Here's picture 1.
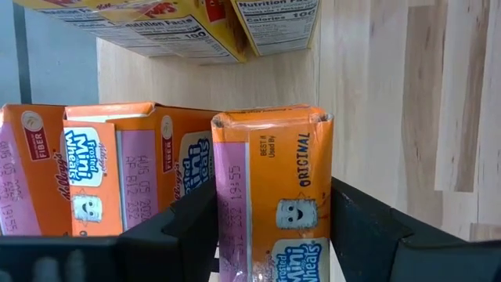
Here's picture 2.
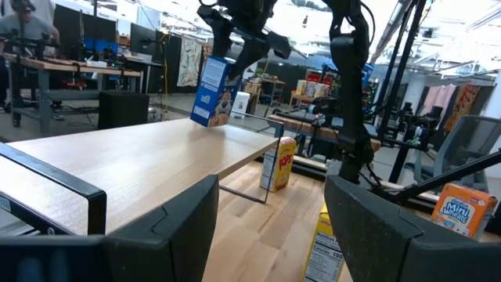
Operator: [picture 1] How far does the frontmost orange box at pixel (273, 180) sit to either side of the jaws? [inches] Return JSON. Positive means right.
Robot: {"right_in": -0.1}
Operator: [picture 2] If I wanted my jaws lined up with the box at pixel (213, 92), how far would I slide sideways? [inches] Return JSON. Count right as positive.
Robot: {"right_in": -3.1}
